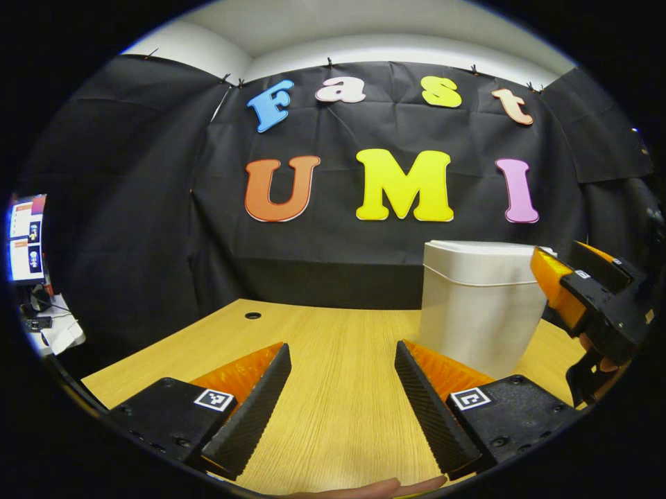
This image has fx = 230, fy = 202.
Which is closer to where the photo was taken from, point (277, 170) or point (461, 192)?

Point (461, 192) is closer.

Along the camera's depth axis, how much farther is point (439, 127) than point (454, 311)?

Point (439, 127) is 41 cm farther back.

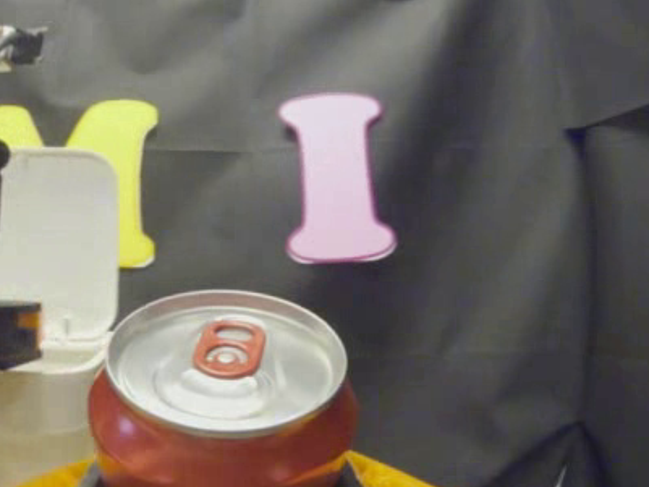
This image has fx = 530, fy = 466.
Which is closer to where the photo was taken from, point (625, 68) or point (157, 316)?

Point (157, 316) is closer.

Along the camera's depth axis, how much farther is point (356, 38) than point (288, 439)?

Point (356, 38) is 74 cm farther back.

